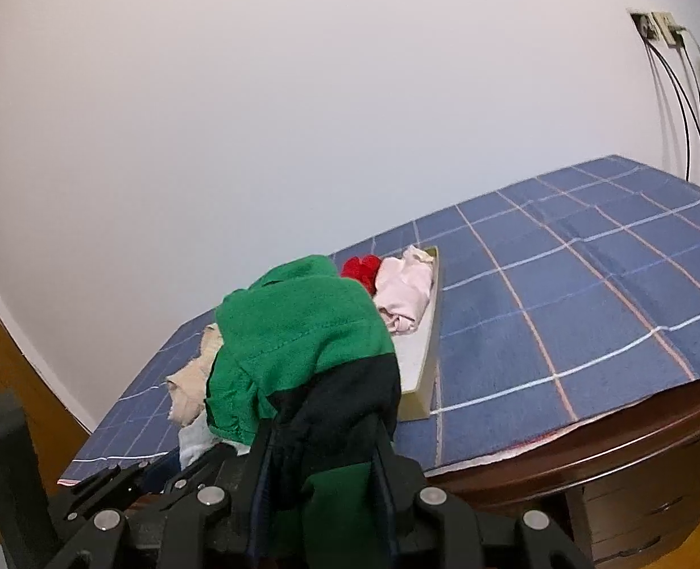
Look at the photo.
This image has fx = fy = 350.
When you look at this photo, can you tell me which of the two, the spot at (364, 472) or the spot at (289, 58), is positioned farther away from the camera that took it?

spot at (289, 58)

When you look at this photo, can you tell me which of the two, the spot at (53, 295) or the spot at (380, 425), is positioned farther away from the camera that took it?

spot at (53, 295)

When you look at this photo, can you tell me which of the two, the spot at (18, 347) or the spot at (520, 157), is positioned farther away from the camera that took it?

spot at (18, 347)

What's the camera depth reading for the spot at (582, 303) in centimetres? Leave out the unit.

25.5

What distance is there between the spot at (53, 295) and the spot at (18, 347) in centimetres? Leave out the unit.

48.2

